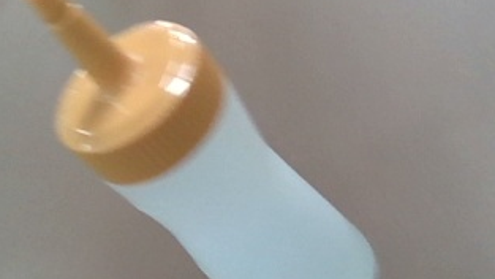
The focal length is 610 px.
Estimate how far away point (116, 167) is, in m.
0.183
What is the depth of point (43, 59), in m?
0.555
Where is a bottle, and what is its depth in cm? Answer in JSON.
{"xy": [149, 111], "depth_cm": 17.2}
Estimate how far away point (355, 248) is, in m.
0.261
